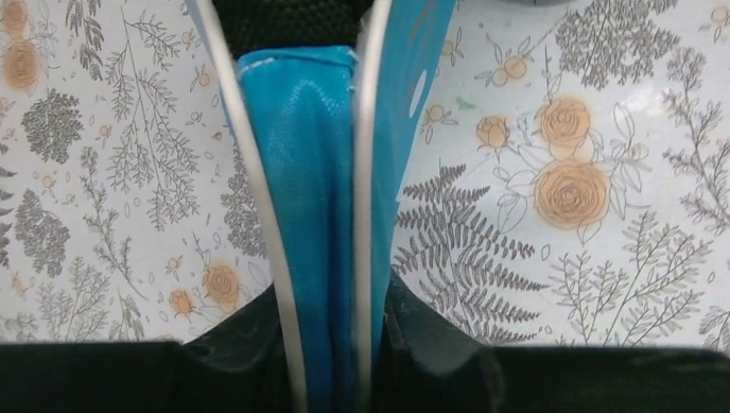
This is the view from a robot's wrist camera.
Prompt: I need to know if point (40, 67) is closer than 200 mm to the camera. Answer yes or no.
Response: No

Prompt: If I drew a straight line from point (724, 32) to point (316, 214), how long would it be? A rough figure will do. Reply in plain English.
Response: The vector from point (724, 32) to point (316, 214) has a length of 274 mm.

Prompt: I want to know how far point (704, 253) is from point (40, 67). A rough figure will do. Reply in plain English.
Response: The straight-line distance between point (704, 253) and point (40, 67) is 479 mm.

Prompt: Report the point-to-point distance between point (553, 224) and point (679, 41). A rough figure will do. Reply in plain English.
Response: From point (553, 224) to point (679, 41) it is 116 mm.

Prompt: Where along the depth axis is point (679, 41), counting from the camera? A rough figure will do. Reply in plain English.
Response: The z-distance from the camera to point (679, 41) is 247 mm.

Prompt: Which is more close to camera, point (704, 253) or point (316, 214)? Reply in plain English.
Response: For point (704, 253) versus point (316, 214), closer to the camera is point (316, 214).

